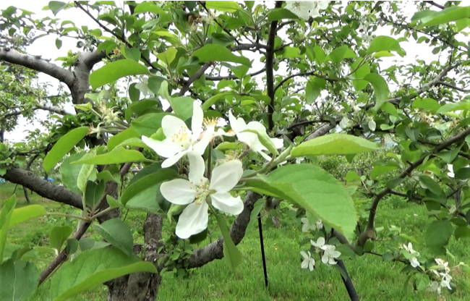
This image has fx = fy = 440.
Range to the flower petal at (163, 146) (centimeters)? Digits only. 26.4
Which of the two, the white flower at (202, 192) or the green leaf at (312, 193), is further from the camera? white flower
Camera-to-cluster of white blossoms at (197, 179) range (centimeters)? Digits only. 25.6
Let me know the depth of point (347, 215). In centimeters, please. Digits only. 21.5
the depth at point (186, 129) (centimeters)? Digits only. 27.3
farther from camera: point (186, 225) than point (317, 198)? yes
